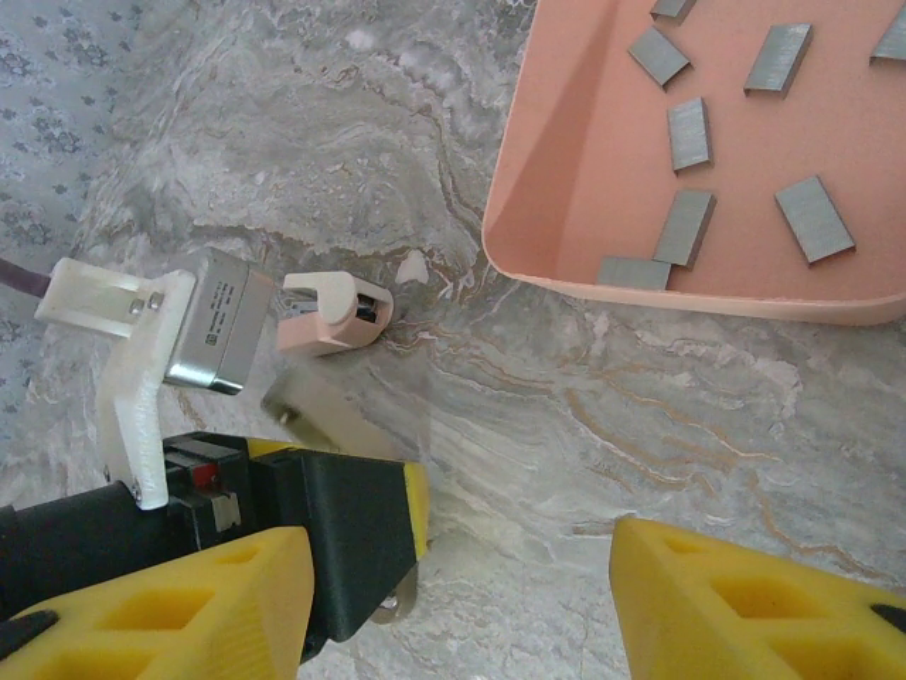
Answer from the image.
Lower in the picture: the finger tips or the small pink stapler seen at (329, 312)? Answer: The finger tips.
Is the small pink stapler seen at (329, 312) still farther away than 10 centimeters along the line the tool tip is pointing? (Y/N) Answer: Y.
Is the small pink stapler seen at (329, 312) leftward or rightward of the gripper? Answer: left
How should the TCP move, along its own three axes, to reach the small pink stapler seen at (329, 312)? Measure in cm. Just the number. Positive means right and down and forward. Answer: (-6.0, 2.7, 17.3)
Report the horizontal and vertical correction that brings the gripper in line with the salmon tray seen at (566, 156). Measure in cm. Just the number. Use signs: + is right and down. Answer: (4.4, -4.5)
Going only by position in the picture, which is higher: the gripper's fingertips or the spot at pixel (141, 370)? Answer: The spot at pixel (141, 370).
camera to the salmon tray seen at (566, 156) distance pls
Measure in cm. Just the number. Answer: 21.9
